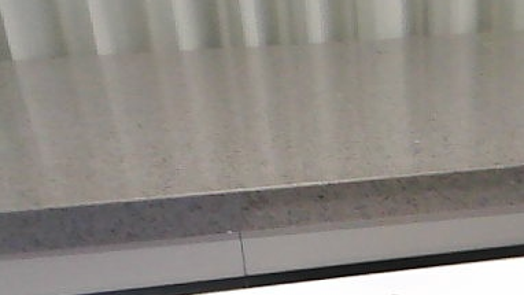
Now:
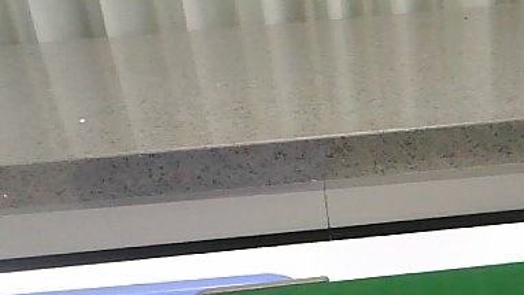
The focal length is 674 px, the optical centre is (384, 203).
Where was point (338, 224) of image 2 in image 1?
[252, 271]
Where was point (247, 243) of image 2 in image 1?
[162, 291]
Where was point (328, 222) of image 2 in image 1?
[244, 268]
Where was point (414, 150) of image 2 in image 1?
[327, 203]
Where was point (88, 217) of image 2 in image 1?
out of view
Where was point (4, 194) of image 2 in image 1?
out of view
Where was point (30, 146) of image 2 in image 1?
out of view
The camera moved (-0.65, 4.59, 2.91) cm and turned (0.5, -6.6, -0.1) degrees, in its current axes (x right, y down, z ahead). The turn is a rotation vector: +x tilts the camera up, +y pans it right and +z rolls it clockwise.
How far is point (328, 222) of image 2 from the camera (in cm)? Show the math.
In image 1: (244, 268)
Lens distortion: small
With the camera's turn undone = (244, 268) rotated by (-0.5, 6.6, 0.1) degrees = (323, 273)
Disparity in y = 273 - 222 = 51 px
Pixels from centre = 273 - 203 = 70 px
Depth = (focal length · move down - pixels from centre · move ahead) / disparity = (674 · 4.59 - 70 · 2.91) / 51 = (3093.66 - 203.7) / 51 = 2889.96 / 51 = 56.7 cm
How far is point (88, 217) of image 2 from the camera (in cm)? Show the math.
In image 1: out of view, so can't triangulate
Estimated depth ≈ 54.7 cm
